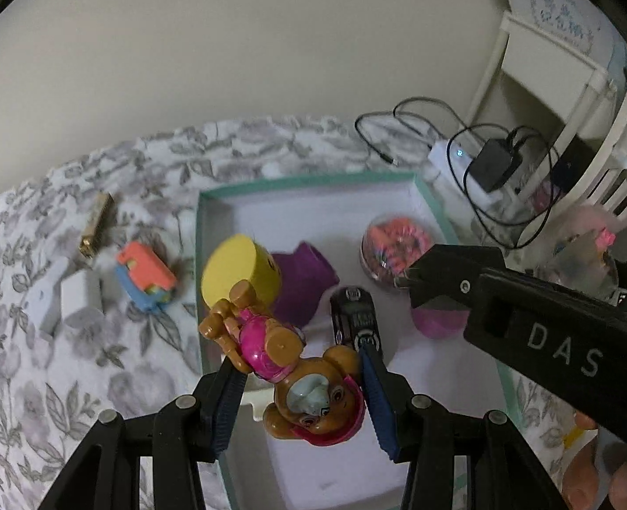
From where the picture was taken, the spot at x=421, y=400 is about 7.0 centimetres away.
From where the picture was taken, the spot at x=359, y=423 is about 8.7 centimetres away.
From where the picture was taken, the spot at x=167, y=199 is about 25.9 centimetres away.
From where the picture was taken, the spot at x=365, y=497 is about 13.3 centimetres away.
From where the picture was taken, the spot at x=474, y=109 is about 39.1 centimetres away.
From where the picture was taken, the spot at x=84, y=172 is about 28.5 centimetres away.
